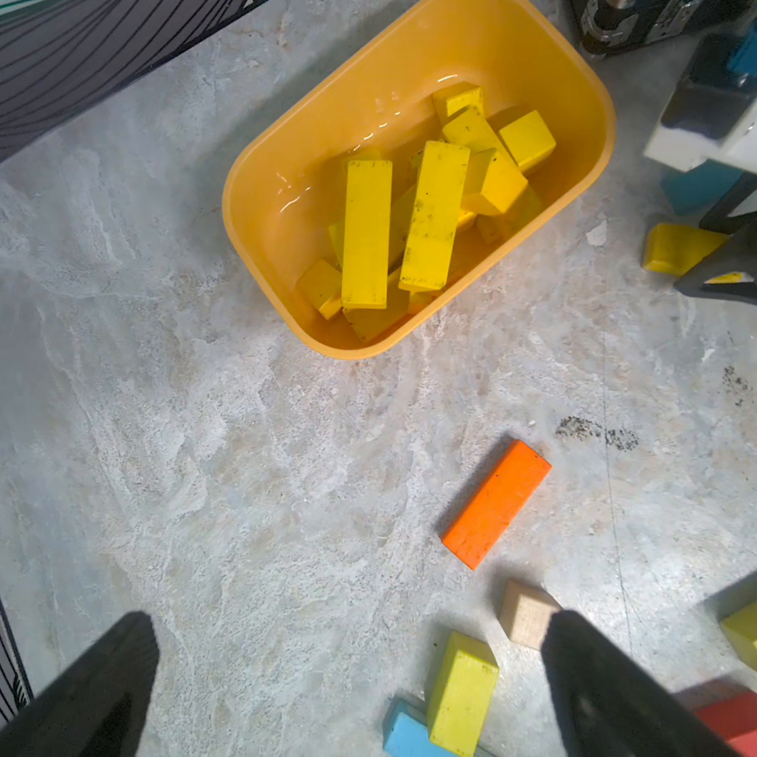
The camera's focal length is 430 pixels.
Before approaching the yellow brick located at (459, 703), how far must I move horizontally and vertically to be lined up? Answer in a sentence.

Depth aside, aligning with the yellow brick located at (459, 703) needs a move of 7.1 cm to the right and 20.8 cm down.

How far does the arm still need to advance before the fingertips are even with the orange-yellow tub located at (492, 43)? Answer in a sentence.

The approach depth from the fingertips to the orange-yellow tub is about 31.6 cm.

Quick sanity check: is the orange bar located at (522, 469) closer than 50 cm to the end effector tips? Return a boolean.

true

How far does the hand need to go straight ahead to be even with the yellow brick located at (459, 703)? Answer in a sentence.

Projected onto the approach axis, the distance from the fingertips to the yellow brick located at (459, 703) comes to 9.5 cm.

From the jaws, how far left or right is the orange-yellow tub? Answer in a sentence.

The lateral move that lines the hand up with the orange-yellow tub is 10.4 cm to the right.

What is the vertical displacement of the orange-yellow tub from the gripper axis in the gripper's frame? Answer in a sentence.

In the gripper's own frame, the orange-yellow tub's up/down displacement from the approach line is 15.5 cm up.

